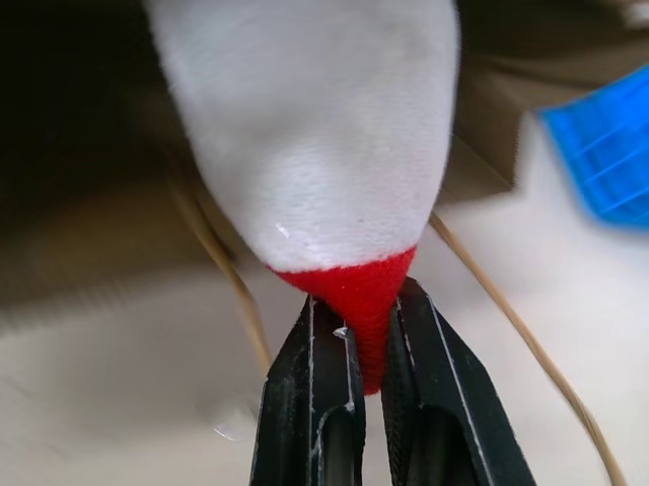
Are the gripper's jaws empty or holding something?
Holding something
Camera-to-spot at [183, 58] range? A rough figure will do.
~6 cm
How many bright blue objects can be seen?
One
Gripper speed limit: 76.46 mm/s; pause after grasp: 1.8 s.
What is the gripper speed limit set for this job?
76.46 mm/s
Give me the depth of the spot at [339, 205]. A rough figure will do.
~6 cm
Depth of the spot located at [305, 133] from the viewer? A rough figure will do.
~6 cm
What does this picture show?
Black gripper jaws pinch the red end of a white fabric item, with brown cords, a cardboard-like brown surface and a blue object on a pale surface behind it.
